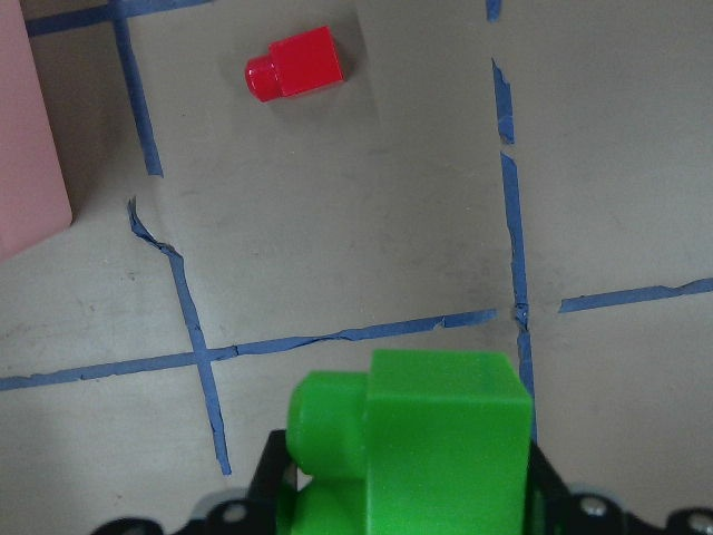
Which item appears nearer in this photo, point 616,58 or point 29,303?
point 616,58

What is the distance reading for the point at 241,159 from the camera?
1.149 ft

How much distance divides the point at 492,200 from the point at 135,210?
0.811 feet

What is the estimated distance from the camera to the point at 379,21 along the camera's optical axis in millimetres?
328

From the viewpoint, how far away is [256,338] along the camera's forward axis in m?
0.382

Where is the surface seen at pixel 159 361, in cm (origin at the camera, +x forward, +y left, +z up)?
(38.7, 14.9, -7.0)

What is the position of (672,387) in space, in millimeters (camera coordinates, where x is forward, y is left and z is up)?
(390, -237, -90)

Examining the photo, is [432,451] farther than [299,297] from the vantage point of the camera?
No

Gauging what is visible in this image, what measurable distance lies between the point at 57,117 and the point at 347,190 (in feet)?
0.651

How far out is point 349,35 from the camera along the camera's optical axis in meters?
0.330

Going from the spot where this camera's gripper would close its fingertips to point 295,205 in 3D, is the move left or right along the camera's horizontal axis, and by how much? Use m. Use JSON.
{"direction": "left", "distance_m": 0.055}

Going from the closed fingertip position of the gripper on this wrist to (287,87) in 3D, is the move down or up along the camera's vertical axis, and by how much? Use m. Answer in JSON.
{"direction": "up", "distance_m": 0.165}

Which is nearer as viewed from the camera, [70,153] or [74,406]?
[70,153]

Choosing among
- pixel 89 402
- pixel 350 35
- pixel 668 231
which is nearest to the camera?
pixel 350 35

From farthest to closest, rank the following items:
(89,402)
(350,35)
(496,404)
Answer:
(89,402), (350,35), (496,404)

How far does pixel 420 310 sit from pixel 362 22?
19.7 cm

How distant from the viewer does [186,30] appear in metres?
0.330

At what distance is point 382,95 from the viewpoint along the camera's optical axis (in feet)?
1.114

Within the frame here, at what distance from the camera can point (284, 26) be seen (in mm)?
329

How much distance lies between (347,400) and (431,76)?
0.265 metres

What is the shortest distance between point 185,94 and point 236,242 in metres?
0.103

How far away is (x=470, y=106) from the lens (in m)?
0.341

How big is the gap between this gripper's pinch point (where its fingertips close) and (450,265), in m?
0.222

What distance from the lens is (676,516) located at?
10.3 cm

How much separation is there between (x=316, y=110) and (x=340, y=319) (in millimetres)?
146

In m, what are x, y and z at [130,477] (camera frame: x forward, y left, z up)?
(0.412, 0.182, -0.167)

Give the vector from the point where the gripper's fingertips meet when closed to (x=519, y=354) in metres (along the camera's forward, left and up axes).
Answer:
(0.224, -0.107, -0.007)
